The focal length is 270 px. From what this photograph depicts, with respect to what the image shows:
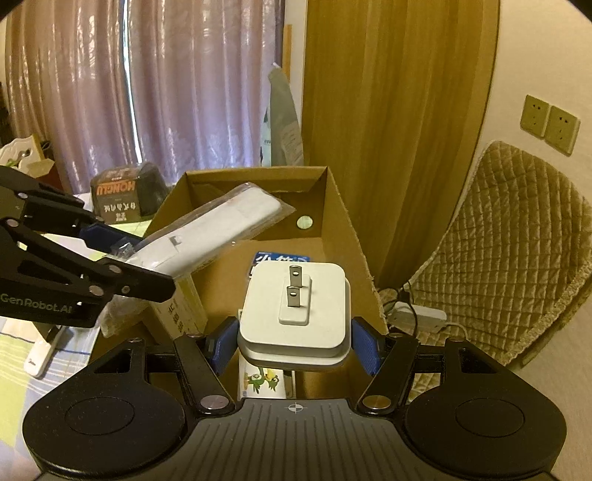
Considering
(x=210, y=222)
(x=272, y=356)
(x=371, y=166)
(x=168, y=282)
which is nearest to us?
(x=272, y=356)

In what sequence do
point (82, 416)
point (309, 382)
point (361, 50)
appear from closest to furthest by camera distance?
point (82, 416), point (309, 382), point (361, 50)

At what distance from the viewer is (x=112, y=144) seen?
1238mm

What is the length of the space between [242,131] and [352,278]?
4.243 feet

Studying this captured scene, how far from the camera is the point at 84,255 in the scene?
1.336 ft

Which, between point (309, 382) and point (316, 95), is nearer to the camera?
point (309, 382)

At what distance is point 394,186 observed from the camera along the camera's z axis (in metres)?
0.69

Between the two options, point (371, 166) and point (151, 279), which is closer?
point (151, 279)

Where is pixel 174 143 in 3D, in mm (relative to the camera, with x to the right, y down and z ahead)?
(-657, -617, 1319)

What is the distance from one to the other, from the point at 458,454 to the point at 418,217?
2.707ft

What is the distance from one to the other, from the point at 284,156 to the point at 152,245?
30.5cm

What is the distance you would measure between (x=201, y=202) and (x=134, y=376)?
368mm

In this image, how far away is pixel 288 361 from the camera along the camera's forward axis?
124mm

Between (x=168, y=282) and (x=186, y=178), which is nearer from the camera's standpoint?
(x=168, y=282)

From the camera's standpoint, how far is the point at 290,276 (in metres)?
0.15

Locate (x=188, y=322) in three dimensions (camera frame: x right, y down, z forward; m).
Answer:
(-0.113, 0.070, 0.275)

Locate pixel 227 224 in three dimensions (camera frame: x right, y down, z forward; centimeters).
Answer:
(-4.6, -2.2, 18.5)

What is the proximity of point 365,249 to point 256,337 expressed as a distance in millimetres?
756

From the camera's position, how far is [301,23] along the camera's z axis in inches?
18.44

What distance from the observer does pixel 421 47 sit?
1.447ft

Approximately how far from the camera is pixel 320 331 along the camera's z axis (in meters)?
0.12

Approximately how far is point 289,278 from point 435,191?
0.73 m

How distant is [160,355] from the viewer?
0.08 m
